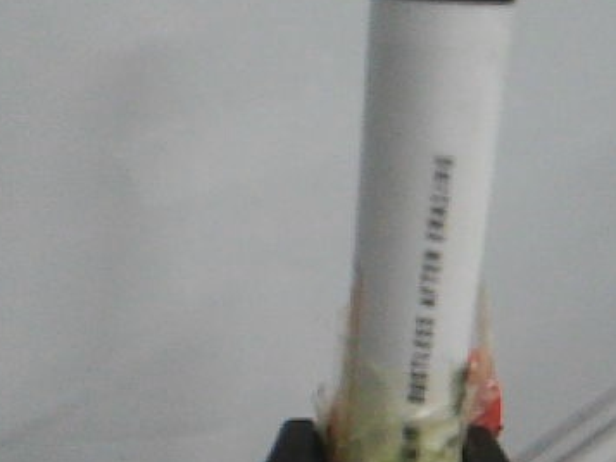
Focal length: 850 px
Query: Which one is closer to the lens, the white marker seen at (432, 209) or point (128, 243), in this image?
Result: The white marker seen at (432, 209)
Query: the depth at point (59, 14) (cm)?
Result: Approx. 12.5 centimetres
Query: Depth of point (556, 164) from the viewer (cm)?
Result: Approx. 21.5 centimetres
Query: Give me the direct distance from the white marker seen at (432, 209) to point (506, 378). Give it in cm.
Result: Approx. 19.4 centimetres
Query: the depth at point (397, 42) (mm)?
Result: Approx. 80 millimetres
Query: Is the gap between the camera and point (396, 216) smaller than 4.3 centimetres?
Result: Nope
